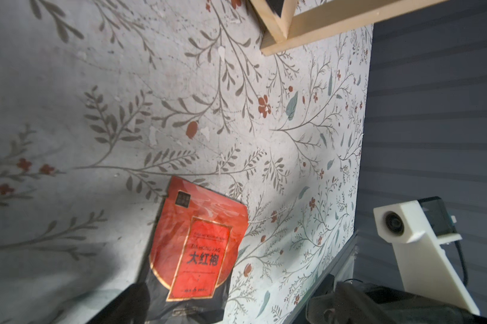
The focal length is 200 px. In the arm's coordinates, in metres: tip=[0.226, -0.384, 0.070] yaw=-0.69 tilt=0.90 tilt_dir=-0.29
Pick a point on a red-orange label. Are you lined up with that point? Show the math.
Red-orange label: pixel (198, 270)
Where the gripper would land if lowered vertically: (178, 255)
Error right in the image ≈ 0.014 m
Error up in the image ≈ -0.016 m
Image right, in the arm's axes = (cos(yaw), sin(yaw)) = (cos(-0.69), sin(-0.69)) = (0.771, -0.637)
Image up, in the arm's axes = (-sin(yaw), cos(yaw)) = (0.637, 0.771)
Move = error right × image right + error up × image up = 0.014 × (0.771, -0.637) + (-0.016) × (0.637, 0.771) = (0.001, -0.021) m
New position = tip + move = (0.226, -0.384) + (0.001, -0.021) = (0.227, -0.405) m
Length of the move = √(0.001² + (-0.021)²) = 0.021 m
Lined up (within 0.02 m)? 0.021 ≥ 0.02, so no
